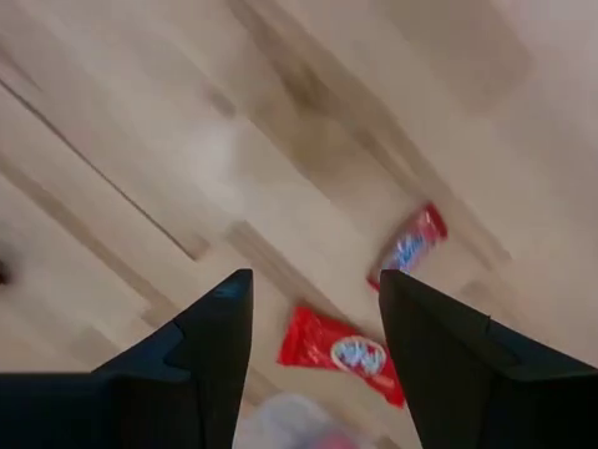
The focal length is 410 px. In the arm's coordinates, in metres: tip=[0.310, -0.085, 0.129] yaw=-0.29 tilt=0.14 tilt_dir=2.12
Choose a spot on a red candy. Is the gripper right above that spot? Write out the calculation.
Red candy: pixel (324, 344)
Spot straight below the gripper: (332, 199)
Offset right in the picture ≈ -0.002 m
Offset up in the picture ≈ -0.089 m
Picture right, in the arm's axes = (cos(yaw), sin(yaw)) = (cos(-0.29), sin(-0.29)) = (0.958, -0.286)
Picture up, in the arm's axes = (-sin(yaw), cos(yaw)) = (0.286, 0.958)
Move = offset right × picture right + offset up × picture up = -0.002 × (0.958, -0.286) + (-0.089) × (0.286, 0.958) = (-0.027, -0.085) m
Goal = tip + move = (0.310, -0.085) + (-0.027, -0.085) = (0.283, -0.170) m
Length of the move = √((-0.027)² + (-0.085)²) = 0.089 m
Lined up (within 0.02 m)? 0.089 ≥ 0.02, so no
